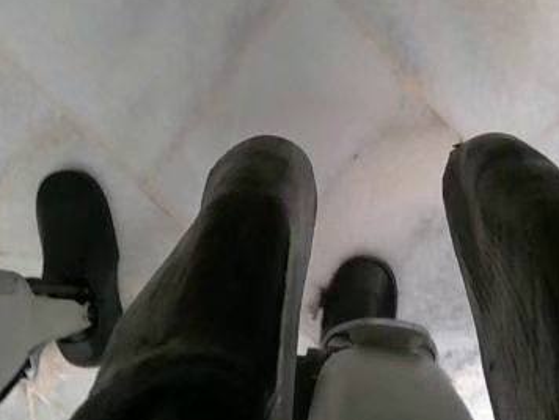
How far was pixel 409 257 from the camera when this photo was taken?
24.62 inches

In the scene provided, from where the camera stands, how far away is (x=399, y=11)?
1.984 ft

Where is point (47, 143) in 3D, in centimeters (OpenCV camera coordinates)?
(-22.7, -6.5, 66.8)

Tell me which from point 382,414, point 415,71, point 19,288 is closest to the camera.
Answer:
point 382,414

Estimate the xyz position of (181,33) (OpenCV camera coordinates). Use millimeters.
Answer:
(-93, -170, 640)

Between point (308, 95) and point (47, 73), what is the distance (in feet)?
0.84

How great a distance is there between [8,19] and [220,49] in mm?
208

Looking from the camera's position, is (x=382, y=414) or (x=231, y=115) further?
(x=231, y=115)

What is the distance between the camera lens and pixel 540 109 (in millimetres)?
594

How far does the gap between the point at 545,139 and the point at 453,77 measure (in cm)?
11.0

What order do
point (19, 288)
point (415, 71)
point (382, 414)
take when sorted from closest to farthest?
point (382, 414) → point (19, 288) → point (415, 71)

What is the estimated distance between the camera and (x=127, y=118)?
65.4cm

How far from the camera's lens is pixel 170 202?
0.66 m

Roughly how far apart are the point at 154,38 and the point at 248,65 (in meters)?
0.10

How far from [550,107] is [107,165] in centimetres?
44.1

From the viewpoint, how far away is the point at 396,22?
60.6 cm

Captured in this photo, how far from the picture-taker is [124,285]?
67.2 centimetres

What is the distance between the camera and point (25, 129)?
67.1 cm

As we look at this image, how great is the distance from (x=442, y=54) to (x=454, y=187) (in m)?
0.54

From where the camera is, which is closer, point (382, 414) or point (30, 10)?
point (382, 414)

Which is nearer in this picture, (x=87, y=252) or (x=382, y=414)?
(x=382, y=414)

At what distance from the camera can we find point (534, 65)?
1.933 feet

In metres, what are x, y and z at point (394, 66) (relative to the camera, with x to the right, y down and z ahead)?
(0.112, -0.138, 0.611)
